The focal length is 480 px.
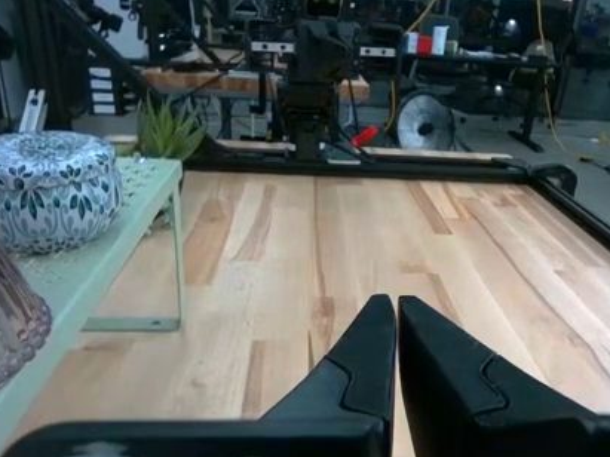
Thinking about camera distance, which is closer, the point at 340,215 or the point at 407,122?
the point at 340,215

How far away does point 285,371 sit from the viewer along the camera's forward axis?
349mm

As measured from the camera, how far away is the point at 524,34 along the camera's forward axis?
430.8 cm

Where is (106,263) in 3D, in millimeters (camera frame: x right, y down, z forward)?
(-83, 15, 212)

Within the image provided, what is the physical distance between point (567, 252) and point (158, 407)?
1.518ft

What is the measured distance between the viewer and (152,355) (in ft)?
1.196

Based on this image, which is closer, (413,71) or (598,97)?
(413,71)

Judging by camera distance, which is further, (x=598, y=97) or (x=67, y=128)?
(x=598, y=97)

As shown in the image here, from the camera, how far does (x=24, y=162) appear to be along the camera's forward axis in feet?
0.676

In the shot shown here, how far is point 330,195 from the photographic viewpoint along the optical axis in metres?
0.685

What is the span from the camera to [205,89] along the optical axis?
1.696 m

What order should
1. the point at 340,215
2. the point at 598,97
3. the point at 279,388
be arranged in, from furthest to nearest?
the point at 598,97
the point at 340,215
the point at 279,388

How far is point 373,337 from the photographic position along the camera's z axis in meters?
0.081

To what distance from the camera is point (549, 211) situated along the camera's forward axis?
0.654m

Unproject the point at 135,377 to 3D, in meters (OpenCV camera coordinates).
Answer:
(-0.114, 0.102, 0.342)

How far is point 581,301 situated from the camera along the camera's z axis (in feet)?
1.442

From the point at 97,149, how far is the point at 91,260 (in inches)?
2.08

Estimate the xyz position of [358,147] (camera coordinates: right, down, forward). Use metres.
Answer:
(0.091, -0.135, 0.805)

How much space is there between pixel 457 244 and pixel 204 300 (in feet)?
0.959

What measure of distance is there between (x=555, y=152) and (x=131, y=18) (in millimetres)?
3539

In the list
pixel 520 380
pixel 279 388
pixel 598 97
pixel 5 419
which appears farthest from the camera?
pixel 598 97

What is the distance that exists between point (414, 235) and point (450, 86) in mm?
4199

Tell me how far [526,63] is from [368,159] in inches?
163.32
